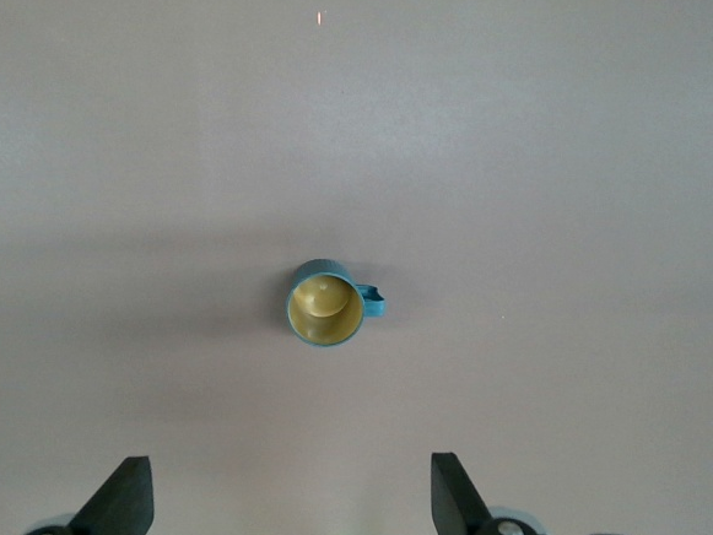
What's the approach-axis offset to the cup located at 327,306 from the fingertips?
41.7 cm.
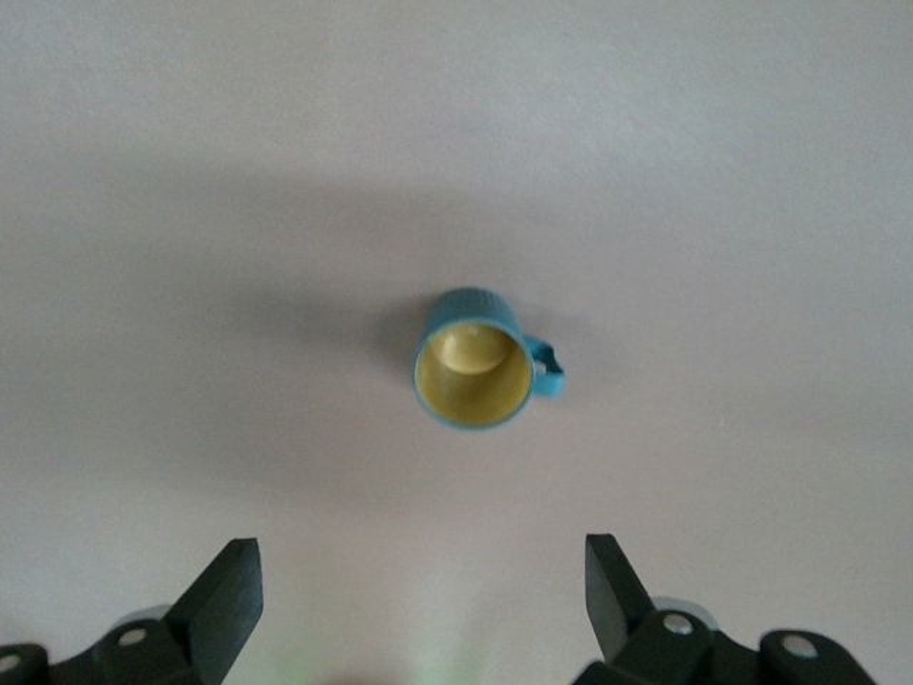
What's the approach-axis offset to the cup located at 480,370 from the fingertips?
29.2 cm.
